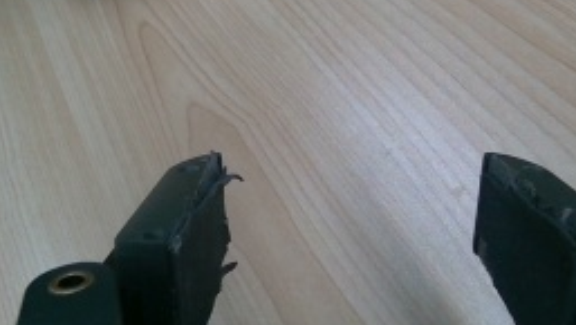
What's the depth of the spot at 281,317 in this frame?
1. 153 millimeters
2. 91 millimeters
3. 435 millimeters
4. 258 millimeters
1
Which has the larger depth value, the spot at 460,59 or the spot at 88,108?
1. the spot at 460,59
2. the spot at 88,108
2
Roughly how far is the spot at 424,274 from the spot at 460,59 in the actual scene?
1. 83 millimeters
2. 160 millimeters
1
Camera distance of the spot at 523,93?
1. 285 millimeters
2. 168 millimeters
2
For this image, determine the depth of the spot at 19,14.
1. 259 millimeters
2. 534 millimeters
1
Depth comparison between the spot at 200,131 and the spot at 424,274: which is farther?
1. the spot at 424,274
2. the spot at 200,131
2
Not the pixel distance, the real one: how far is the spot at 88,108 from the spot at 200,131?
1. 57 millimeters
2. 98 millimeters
1
